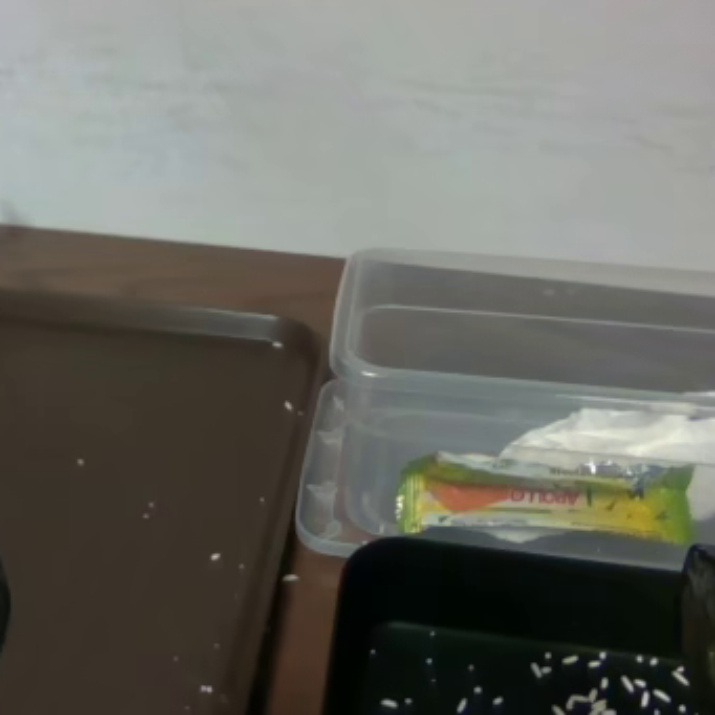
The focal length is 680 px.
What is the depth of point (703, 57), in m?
0.503
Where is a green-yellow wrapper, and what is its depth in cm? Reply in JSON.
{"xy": [460, 491], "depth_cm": 30.9}
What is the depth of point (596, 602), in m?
0.272
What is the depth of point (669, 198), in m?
0.558
